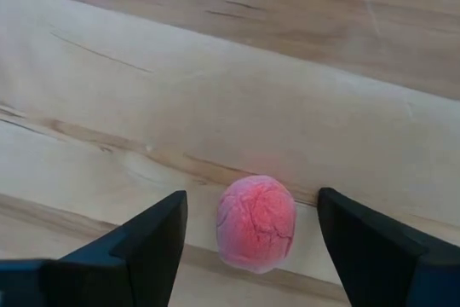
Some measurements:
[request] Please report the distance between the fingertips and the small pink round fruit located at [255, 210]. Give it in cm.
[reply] 2.1 centimetres
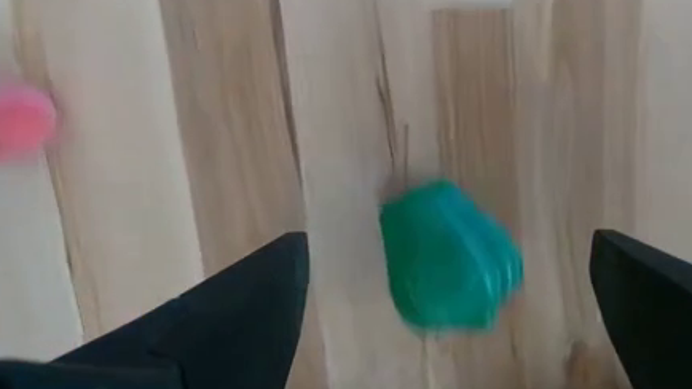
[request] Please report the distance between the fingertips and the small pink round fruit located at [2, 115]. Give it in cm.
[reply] 16.9 centimetres
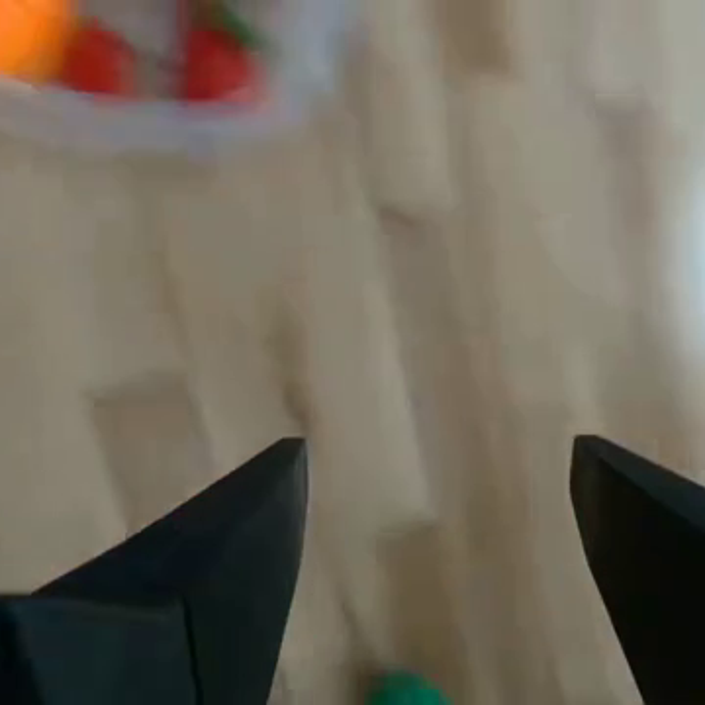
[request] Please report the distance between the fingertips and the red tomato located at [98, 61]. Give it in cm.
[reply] 21.3 centimetres
